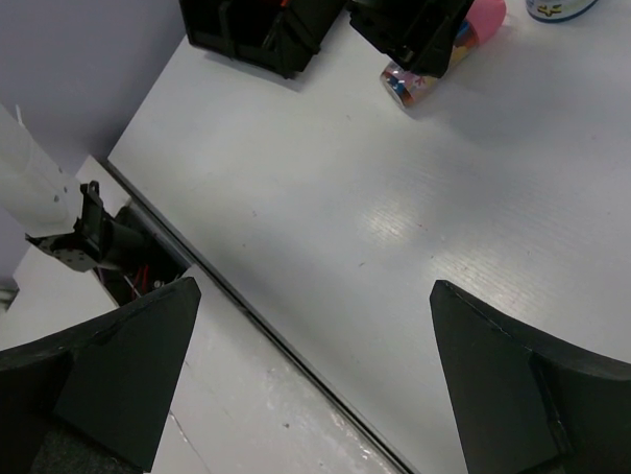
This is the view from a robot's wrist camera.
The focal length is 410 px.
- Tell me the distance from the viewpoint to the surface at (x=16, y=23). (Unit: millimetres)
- ~609mm
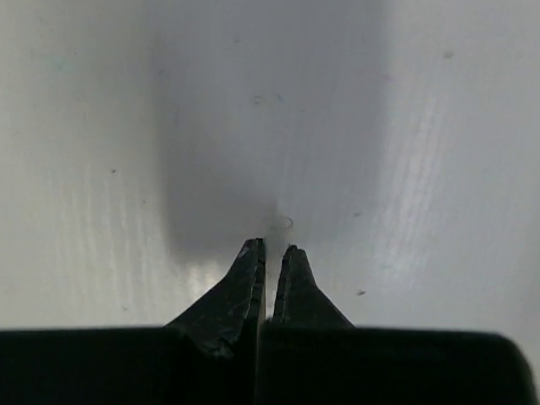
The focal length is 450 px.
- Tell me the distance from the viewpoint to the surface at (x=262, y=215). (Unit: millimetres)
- ~154mm
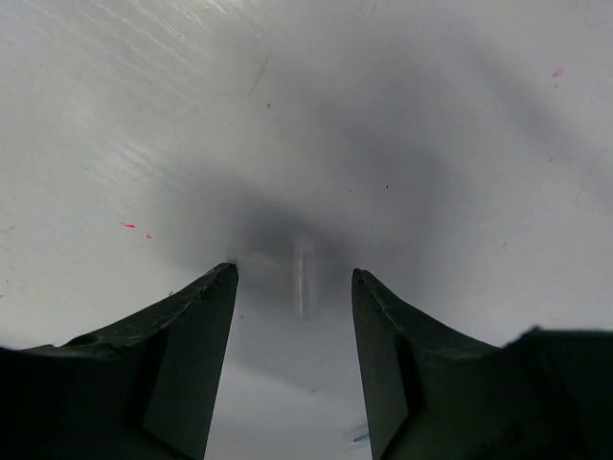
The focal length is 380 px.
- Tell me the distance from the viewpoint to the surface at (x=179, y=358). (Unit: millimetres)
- ~90mm
